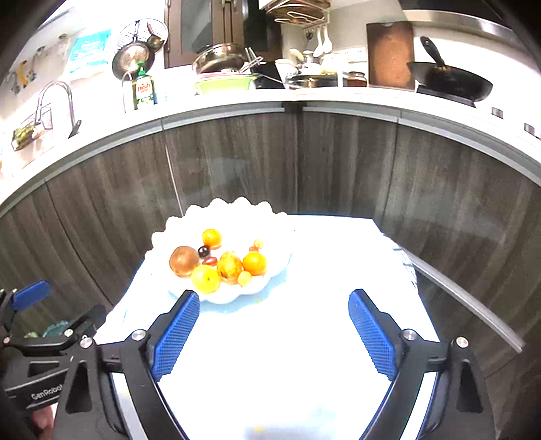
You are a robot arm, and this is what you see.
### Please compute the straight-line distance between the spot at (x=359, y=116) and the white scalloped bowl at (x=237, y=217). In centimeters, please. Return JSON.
{"answer_cm": 40.5}

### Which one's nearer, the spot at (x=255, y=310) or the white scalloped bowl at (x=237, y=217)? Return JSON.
{"answer": "spot at (x=255, y=310)"}

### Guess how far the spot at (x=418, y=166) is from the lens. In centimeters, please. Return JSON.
{"answer_cm": 36.2}

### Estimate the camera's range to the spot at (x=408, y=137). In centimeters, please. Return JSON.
{"answer_cm": 35.6}

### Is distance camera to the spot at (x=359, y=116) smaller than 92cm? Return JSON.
{"answer": true}

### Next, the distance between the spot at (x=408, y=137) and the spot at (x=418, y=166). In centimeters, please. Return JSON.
{"answer_cm": 6.8}

